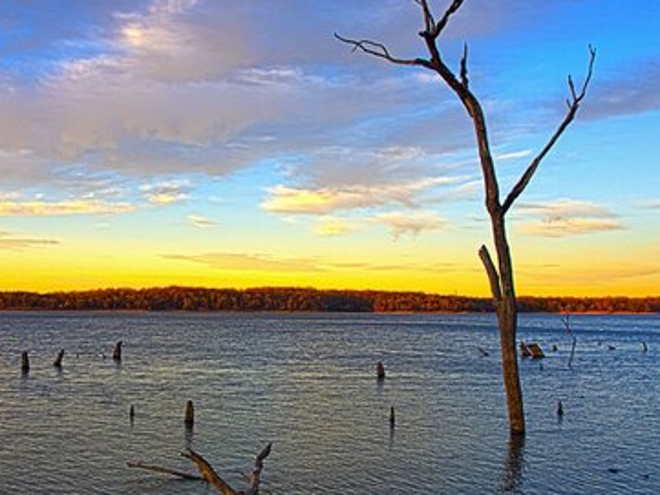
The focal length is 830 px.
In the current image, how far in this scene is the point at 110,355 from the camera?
203 ft

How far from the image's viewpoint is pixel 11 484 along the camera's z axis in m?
17.6

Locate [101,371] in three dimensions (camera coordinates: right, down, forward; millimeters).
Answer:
(-13677, 7445, 48204)

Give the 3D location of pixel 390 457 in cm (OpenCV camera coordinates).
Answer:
(161, 564, 2207)

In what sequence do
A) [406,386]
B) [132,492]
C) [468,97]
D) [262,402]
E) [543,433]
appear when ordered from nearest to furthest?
[132,492] < [468,97] < [543,433] < [262,402] < [406,386]

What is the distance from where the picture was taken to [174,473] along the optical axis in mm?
18232

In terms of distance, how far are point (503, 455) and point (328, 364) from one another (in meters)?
34.9

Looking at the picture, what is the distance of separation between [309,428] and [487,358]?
4121cm

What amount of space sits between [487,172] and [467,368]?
34.6 meters

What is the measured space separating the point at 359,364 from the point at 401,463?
3659 centimetres

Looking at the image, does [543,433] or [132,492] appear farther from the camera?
[543,433]

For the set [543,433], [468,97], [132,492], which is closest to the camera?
[132,492]

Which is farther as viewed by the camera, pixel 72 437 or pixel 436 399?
pixel 436 399

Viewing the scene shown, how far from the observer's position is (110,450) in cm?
2218

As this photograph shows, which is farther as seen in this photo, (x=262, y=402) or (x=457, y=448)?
(x=262, y=402)

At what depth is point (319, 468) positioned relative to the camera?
66.8ft

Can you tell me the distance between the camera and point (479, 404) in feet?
115

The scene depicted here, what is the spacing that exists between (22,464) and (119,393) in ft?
55.8

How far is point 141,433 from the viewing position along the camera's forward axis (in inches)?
992

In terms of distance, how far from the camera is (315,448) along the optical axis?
23241mm

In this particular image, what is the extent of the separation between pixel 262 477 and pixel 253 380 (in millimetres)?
24380

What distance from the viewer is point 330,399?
118 feet

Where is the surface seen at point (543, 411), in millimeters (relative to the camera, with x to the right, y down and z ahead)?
(8567, 6651, 33762)
